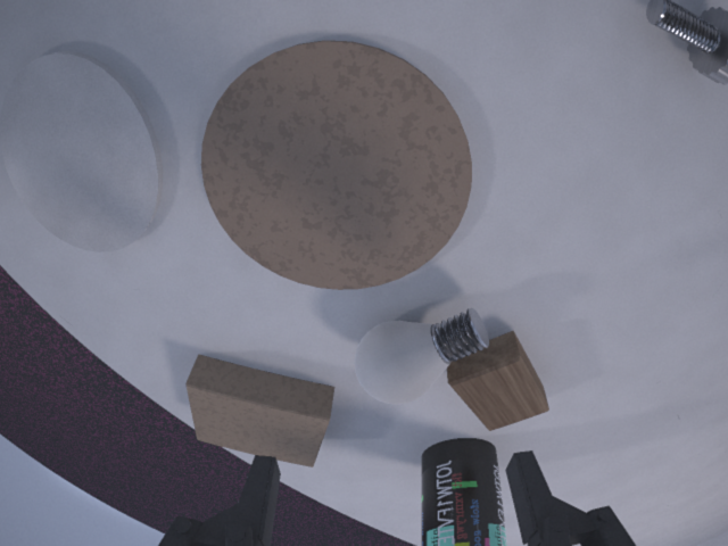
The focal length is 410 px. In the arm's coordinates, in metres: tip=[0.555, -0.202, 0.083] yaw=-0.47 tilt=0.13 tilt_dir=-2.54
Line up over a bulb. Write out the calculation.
Bulb: at (414, 355)
Spot straight below the gripper: (398, 360)
Gap right in the image ≈ 0.006 m
Gap up in the image ≈ 0.001 m
Image right, in the arm's axes = (cos(yaw), sin(yaw)) = (cos(-0.47), sin(-0.47)) = (0.892, -0.453)
Image up, in the arm's axes = (-sin(yaw), cos(yaw)) = (0.453, 0.892)
Move = gap right · image right + gap up · image up = 0.006 · (0.892, -0.453) + 0.001 · (0.453, 0.892) = (0.006, -0.002) m
New position = tip + move = (0.555, -0.202) + (0.006, -0.002) = (0.561, -0.204) m
Distance to move = √(0.006² + (-0.002)²) = 0.006 m
Lined up before moving (within 0.02 m)? 0.006 < 0.02, so yes
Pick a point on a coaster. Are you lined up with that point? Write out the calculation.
Coaster: at (337, 165)
Spot straight below the gripper: (398, 360)
Gap right in the image ≈ -0.023 m
Gap up in the image ≈ 0.063 m
Image right, in the arm's axes = (cos(yaw), sin(yaw)) = (cos(-0.47), sin(-0.47)) = (0.892, -0.453)
Image up, in the arm's axes = (-sin(yaw), cos(yaw)) = (0.453, 0.892)
Move = gap right · image right + gap up · image up = -0.023 · (0.892, -0.453) + 0.063 · (0.453, 0.892) = (0.008, 0.067) m
New position = tip + move = (0.555, -0.202) + (0.008, 0.067) = (0.563, -0.135) m
Distance to move = √(0.008² + 0.067²) = 0.067 m
Lined up (within 0.02 m)? 0.067 ≥ 0.02, so no
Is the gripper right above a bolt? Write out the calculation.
Bolt: at (712, 40)
Spot straight below the gripper: (398, 360)
Gap right in the image ≈ 0.088 m
Gap up in the image ≈ 0.124 m
Image right, in the arm's axes = (cos(yaw), sin(yaw)) = (cos(-0.47), sin(-0.47)) = (0.892, -0.453)
Image up, in the arm's axes = (-sin(yaw), cos(yaw)) = (0.453, 0.892)
Move = gap right · image right + gap up · image up = 0.088 · (0.892, -0.453) + 0.124 · (0.453, 0.892) = (0.135, 0.071) m
New position = tip + move = (0.555, -0.202) + (0.135, 0.071) = (0.690, -0.131) m
Distance to move = √(0.135² + 0.071²) = 0.153 m
Lined up (within 0.02 m)? 0.153 ≥ 0.02, so no
